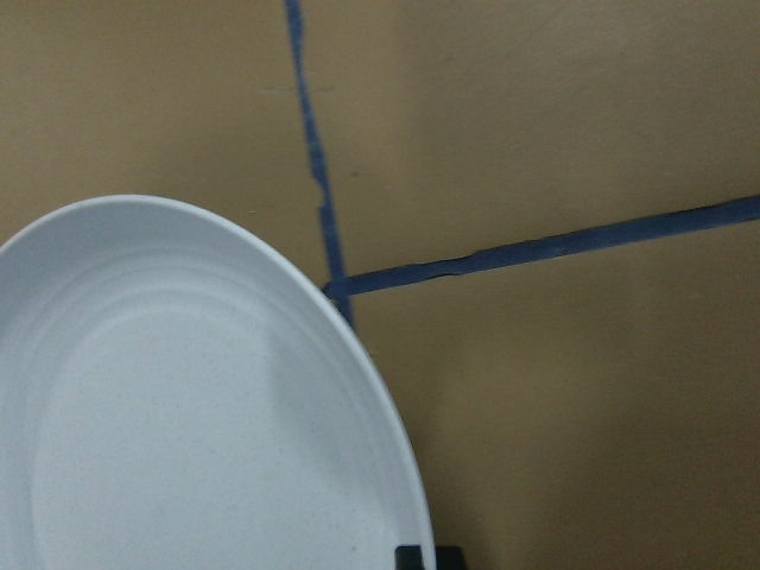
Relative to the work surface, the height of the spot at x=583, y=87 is 0in.
